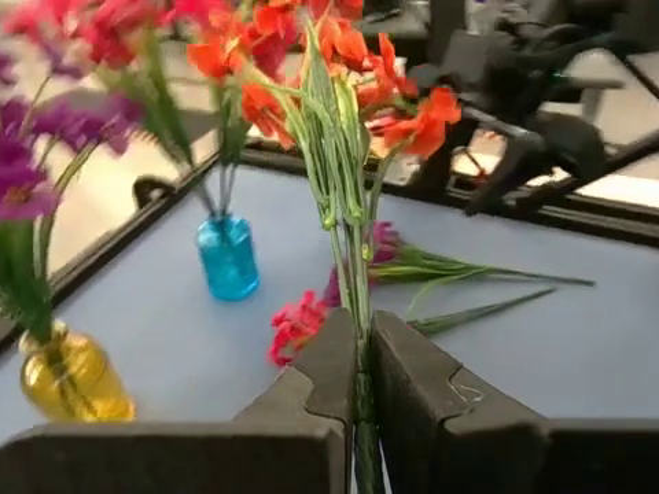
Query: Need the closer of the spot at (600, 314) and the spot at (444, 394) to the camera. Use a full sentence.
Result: In the comparison between the spot at (600, 314) and the spot at (444, 394), the closer to the camera is the spot at (444, 394).
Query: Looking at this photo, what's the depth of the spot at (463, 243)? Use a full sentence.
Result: The spot at (463, 243) is at a depth of 0.602 m.
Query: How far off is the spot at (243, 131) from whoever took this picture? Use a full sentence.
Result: Relative to the camera, the spot at (243, 131) sits at a depth of 0.400 m.
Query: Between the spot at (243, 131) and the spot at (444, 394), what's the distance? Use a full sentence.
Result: Going straight from the spot at (243, 131) to the spot at (444, 394) covers 0.370 m.
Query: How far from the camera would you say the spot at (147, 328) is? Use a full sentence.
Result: The image puts the spot at (147, 328) at a depth of 0.501 m.
